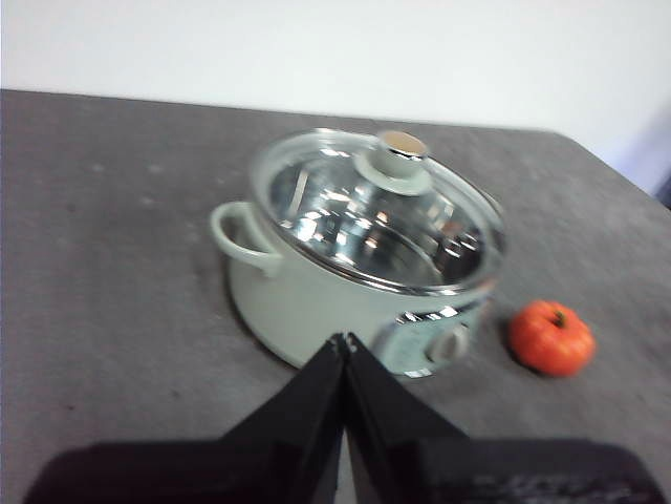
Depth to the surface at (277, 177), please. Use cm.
Maybe 43.2 cm.
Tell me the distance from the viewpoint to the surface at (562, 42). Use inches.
39.6 in or so.
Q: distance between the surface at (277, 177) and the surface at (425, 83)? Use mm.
About 632 mm.
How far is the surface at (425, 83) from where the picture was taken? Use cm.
The camera is 95.7 cm from the surface at (425, 83).
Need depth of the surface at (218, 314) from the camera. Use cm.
It's about 45.9 cm away.
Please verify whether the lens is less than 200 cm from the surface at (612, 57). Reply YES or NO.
YES
